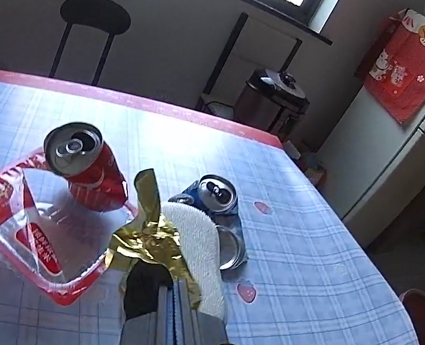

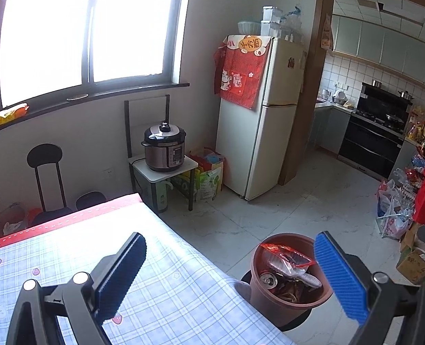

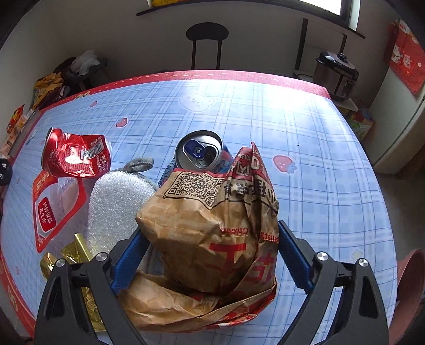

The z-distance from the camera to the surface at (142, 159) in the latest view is 15.1 cm.
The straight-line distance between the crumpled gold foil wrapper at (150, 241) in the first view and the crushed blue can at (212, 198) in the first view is 26.8 cm.
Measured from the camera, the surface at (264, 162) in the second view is 172.2 cm away.
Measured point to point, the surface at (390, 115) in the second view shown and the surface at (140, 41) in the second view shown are 327.5 cm apart.
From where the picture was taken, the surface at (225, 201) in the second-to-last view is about 183.5 cm away.
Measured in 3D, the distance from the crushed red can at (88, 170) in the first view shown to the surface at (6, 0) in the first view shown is 112.3 cm.
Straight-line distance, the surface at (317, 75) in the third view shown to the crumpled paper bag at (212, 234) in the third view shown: 108.8 cm.
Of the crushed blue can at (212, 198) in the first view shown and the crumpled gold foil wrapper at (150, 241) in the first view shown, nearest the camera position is the crumpled gold foil wrapper.
